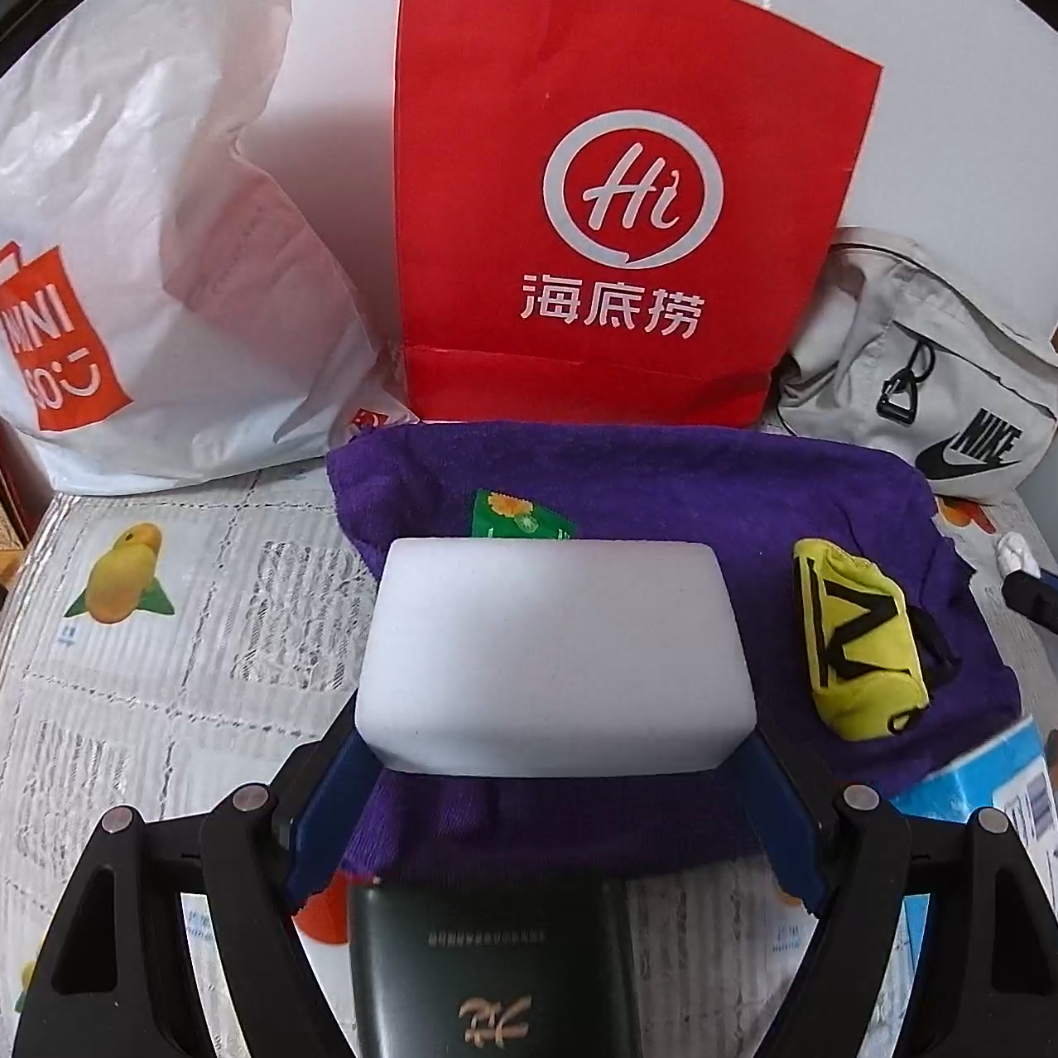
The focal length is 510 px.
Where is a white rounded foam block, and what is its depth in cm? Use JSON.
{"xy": [510, 656], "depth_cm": 9.8}
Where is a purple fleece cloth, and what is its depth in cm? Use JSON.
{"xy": [735, 491], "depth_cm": 29.0}
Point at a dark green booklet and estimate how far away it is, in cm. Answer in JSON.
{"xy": [523, 973], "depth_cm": 10.0}
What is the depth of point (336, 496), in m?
0.213
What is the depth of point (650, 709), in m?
0.093
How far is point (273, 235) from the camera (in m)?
0.169
